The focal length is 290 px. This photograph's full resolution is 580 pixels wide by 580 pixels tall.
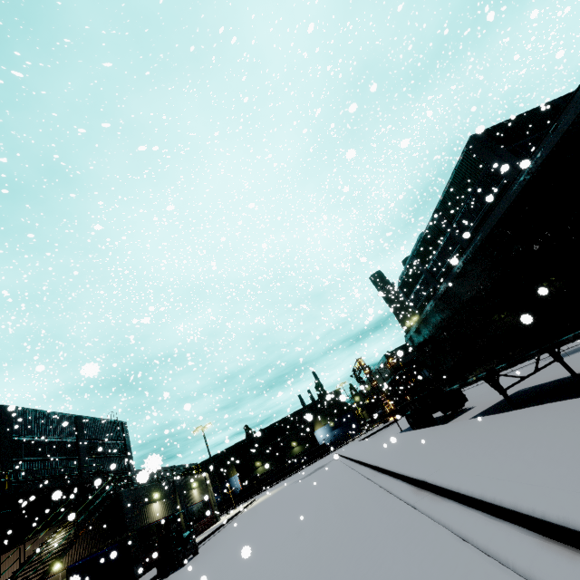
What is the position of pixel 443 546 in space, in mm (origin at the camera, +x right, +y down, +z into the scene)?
(1797, 2995, 3393)

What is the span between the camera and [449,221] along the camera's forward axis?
94.4 feet

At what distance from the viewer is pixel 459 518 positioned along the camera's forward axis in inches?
141

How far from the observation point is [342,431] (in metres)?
66.5

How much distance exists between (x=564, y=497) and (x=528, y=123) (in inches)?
1199

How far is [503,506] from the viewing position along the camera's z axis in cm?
291

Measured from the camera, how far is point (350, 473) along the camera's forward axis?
13711mm

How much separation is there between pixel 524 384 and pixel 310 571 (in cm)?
1258

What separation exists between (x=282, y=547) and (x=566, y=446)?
702 cm

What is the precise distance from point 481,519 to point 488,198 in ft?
20.7

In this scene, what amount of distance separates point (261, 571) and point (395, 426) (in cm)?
2946

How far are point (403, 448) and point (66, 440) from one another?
105ft

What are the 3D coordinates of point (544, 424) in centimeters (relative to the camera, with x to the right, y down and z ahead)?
(397, 210, 452)

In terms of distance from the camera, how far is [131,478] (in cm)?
3378

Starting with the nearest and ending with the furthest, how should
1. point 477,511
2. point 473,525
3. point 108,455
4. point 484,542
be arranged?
point 484,542, point 473,525, point 477,511, point 108,455

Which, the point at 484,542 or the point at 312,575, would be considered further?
the point at 312,575

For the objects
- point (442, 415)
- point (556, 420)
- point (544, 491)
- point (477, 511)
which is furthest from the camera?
point (442, 415)

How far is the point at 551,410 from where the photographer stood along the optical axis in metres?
5.00

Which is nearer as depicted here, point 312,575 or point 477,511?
point 477,511

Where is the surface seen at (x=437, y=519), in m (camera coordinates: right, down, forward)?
(1.99, 3.11, 3.93)

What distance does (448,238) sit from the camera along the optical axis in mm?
30203

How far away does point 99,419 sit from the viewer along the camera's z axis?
33.2 meters

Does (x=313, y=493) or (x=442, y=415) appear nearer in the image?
(x=313, y=493)
